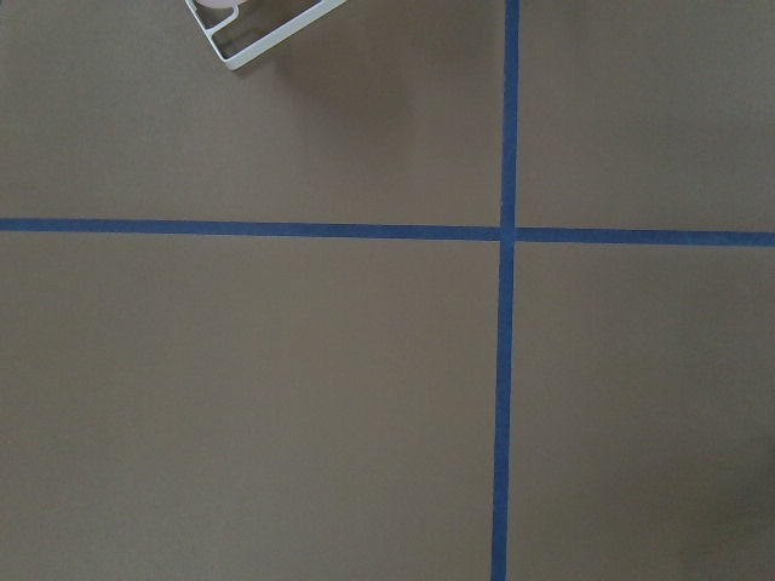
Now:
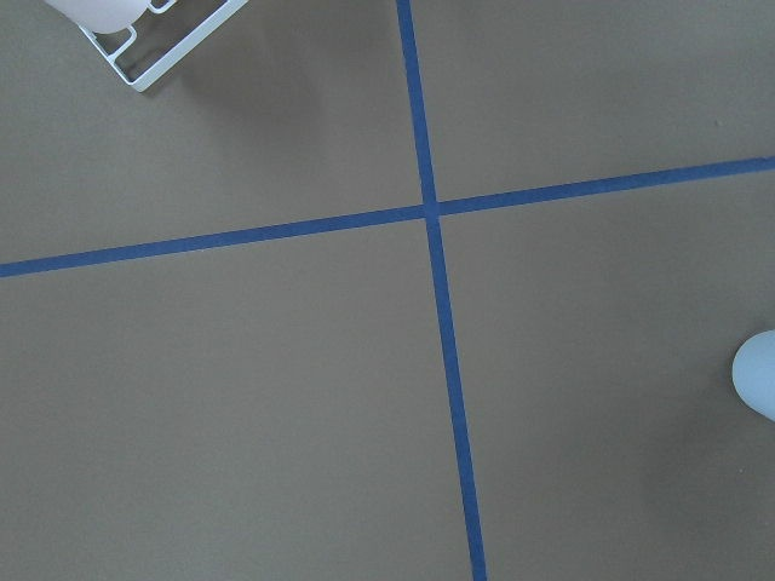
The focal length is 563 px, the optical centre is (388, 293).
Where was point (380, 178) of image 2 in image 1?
[460, 194]
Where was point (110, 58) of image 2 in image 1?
[208, 32]
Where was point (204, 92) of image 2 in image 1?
[296, 80]
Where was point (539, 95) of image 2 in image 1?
[638, 134]
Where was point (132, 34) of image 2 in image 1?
[234, 12]
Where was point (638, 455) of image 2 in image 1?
[683, 521]
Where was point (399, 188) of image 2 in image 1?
[477, 206]
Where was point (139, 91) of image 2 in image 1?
[232, 69]
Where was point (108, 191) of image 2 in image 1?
[184, 164]
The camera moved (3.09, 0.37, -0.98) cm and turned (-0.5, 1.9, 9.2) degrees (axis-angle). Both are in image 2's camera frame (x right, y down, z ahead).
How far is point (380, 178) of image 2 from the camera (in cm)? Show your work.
Same point in image 1: (460, 194)
Lens distortion: small
With the camera's turn undone = (460, 194) rotated by (0.5, -1.9, -9.2) degrees = (424, 181)
Disparity in x = 424 - 380 = 44 px
Pixels from centre = 424 - 388 = 36 px
Depth = (focal length * move right - pixels from centre * move ahead) / disparity = (563 * 3.09 - 36 * (-0.98)) / 44 = (1739.67 - (-35.28)) / 44 = 1774.95 / 44 = 40.3 cm
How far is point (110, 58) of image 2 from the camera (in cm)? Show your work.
Same point in image 1: (208, 32)
Lens distortion: small
With the camera's turn undone = (208, 32) rotated by (0.5, -1.9, -9.2) degrees = (146, 57)
Disparity in x = 146 - 110 = 36 px
Pixels from centre = 146 - 388 = -242 px
Depth = (focal length * move right - pixels from centre * move ahead) / disparity = (563 * 3.09 - (-242) * (-0.98)) / 36 = (1739.67 - 237.16) / 36 = 1502.51 / 36 = 41.7 cm
